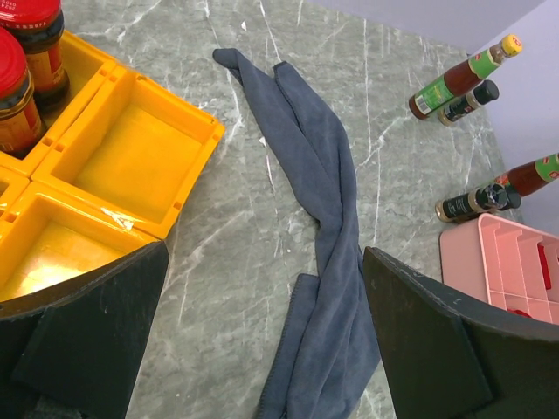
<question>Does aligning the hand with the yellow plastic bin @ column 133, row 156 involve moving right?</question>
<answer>No</answer>
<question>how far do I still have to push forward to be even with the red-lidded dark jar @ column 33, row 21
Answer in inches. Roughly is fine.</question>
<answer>8 in</answer>
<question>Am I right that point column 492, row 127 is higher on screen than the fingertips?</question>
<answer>Yes</answer>
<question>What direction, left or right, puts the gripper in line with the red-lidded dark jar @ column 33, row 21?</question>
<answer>Left</answer>
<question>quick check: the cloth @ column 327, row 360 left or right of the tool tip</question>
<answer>Right</answer>
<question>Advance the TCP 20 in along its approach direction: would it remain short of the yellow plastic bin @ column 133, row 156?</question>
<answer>No</answer>
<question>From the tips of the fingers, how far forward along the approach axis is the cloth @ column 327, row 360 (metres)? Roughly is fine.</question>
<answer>0.04 m</answer>
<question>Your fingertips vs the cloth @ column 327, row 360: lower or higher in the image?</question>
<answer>Higher</answer>
